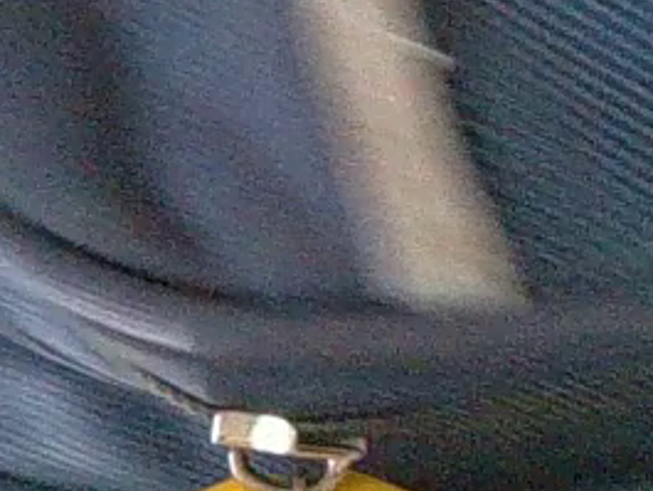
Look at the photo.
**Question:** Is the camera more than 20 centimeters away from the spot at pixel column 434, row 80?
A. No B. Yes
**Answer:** A. No

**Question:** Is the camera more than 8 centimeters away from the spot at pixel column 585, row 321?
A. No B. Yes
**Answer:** B. Yes

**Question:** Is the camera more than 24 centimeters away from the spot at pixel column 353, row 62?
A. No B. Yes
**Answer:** A. No

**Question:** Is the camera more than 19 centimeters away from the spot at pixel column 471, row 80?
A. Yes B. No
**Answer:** B. No

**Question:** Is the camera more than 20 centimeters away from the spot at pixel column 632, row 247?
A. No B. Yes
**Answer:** A. No

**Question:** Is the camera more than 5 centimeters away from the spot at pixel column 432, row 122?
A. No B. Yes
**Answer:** B. Yes

